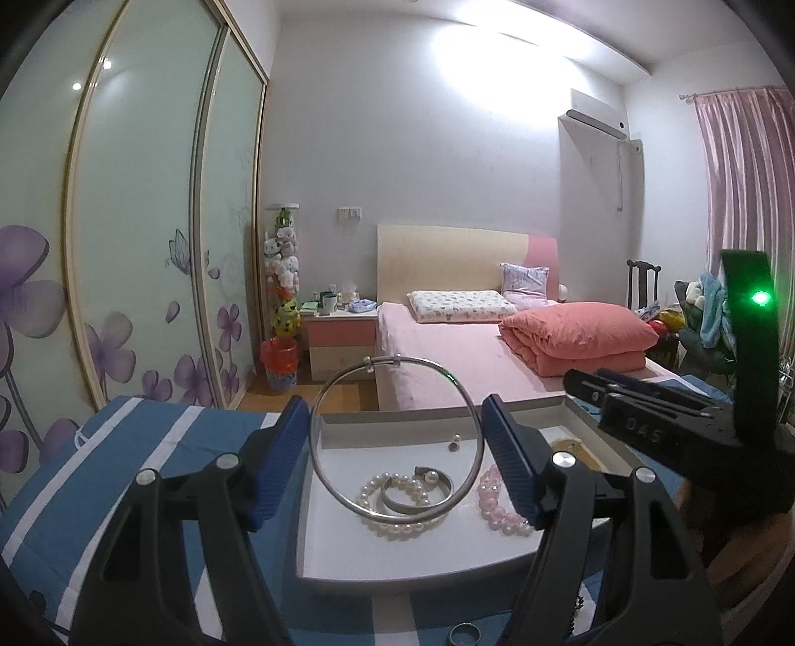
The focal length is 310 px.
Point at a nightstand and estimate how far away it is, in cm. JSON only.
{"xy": [341, 339], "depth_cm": 193.8}
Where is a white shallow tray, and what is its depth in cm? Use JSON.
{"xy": [341, 555], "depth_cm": 18.5}
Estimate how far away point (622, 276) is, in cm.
247.0
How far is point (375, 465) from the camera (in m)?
0.296
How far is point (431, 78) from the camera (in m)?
1.831
